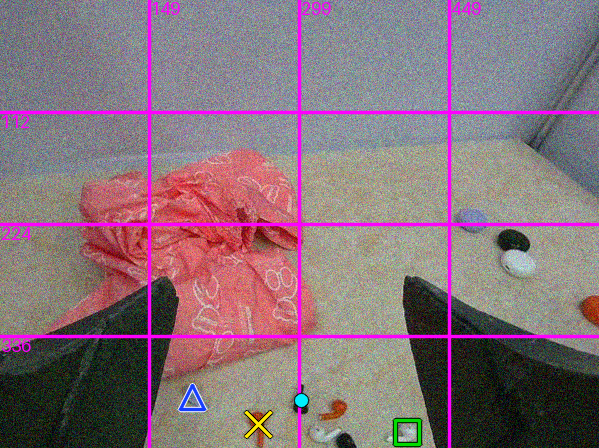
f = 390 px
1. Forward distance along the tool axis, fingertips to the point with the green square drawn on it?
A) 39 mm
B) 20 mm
B)
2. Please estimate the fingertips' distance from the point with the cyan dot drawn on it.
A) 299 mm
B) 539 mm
A)
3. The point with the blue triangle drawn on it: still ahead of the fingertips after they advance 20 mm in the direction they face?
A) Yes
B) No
A)
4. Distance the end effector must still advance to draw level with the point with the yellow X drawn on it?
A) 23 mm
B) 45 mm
A)
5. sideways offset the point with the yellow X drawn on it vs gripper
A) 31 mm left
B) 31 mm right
A)
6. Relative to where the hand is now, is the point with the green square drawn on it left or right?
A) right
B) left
A)
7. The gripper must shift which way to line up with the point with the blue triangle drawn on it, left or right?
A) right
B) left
B)
